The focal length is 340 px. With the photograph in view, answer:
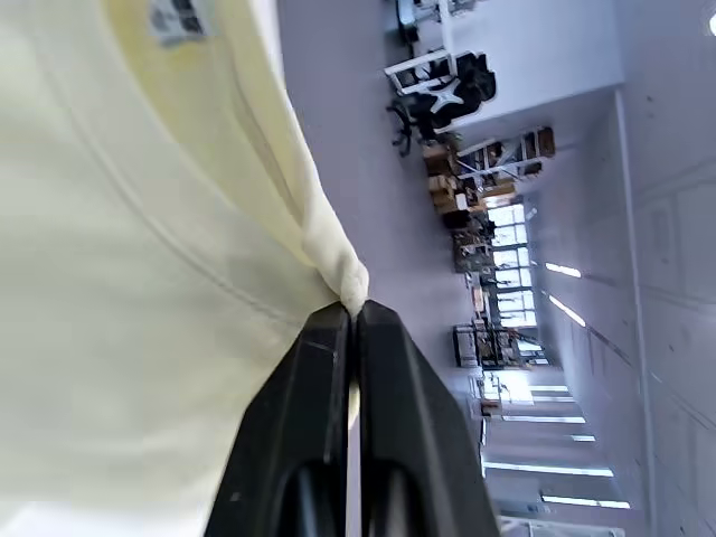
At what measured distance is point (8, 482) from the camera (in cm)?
13.9

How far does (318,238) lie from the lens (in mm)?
87

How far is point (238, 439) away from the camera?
2.31 inches

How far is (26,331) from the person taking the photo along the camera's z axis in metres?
0.145

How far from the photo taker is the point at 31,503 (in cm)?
14.5

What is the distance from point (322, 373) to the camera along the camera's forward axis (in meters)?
0.063

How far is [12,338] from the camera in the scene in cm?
14.4

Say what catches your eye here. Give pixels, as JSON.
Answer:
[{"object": "sewn-in label", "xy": [175, 17]}]

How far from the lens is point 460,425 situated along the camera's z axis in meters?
0.059
